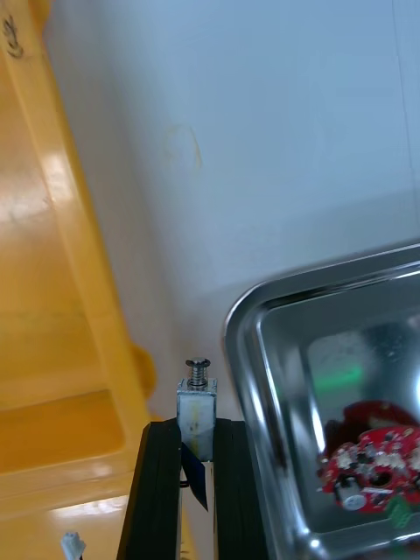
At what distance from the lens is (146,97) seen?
0.214m

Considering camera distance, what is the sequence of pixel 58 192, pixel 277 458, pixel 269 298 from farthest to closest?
pixel 277 458, pixel 269 298, pixel 58 192

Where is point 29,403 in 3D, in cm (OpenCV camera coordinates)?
(-13.0, 10.0, 25.6)

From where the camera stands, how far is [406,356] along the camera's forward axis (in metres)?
0.250

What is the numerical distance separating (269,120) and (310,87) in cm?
3.1

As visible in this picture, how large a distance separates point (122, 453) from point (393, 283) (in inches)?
8.09

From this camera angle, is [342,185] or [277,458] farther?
[277,458]

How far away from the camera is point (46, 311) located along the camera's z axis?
0.241m

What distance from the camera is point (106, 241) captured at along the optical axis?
233 millimetres

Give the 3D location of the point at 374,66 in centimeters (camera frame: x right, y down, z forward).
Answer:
(10.7, -12.6, 21.0)

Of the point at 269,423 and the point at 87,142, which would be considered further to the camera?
the point at 269,423

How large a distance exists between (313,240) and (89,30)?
0.630 ft

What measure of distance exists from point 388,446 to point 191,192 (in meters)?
0.228

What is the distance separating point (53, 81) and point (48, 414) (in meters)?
0.213

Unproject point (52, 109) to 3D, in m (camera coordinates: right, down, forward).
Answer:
(-0.067, -0.073, 0.154)

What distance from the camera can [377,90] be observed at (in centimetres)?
21.2

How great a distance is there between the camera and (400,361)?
250 millimetres

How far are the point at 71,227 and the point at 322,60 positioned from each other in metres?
0.180

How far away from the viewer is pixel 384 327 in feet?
0.802

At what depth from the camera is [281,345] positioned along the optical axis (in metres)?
0.247

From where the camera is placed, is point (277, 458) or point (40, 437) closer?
point (40, 437)

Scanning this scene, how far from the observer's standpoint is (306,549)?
0.272 metres

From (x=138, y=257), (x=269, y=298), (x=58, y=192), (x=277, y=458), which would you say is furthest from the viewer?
(x=277, y=458)
